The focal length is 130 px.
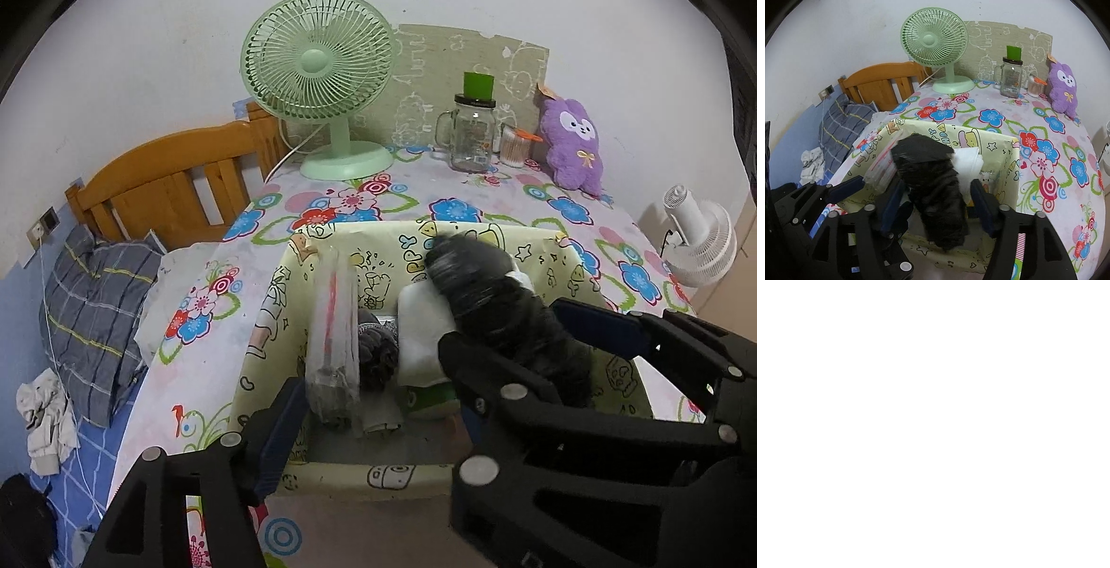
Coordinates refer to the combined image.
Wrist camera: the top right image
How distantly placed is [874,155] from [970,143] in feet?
0.45

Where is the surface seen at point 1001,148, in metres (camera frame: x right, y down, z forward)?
(0.085, 0.002, 0.159)

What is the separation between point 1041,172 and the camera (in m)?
0.20

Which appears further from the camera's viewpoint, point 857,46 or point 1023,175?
point 857,46

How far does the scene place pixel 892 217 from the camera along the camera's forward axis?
0.253 ft

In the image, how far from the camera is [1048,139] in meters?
0.25

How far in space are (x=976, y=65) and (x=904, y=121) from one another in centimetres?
49.2

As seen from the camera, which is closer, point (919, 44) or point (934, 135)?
point (934, 135)

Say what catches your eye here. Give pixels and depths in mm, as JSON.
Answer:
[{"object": "folded white cloth", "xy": [970, 162], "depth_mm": 129}]

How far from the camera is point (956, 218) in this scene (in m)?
0.11

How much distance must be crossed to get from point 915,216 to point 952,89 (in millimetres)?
427

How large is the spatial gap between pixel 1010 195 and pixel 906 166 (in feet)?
0.34

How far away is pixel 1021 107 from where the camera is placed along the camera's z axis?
35.1 cm

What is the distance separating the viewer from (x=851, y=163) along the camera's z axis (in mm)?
296

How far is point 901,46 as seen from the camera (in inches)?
21.07

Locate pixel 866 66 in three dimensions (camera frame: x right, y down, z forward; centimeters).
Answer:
(-48.8, -57.0, 70.8)

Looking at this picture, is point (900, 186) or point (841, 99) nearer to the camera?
point (900, 186)

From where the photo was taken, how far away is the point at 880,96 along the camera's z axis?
84.7cm
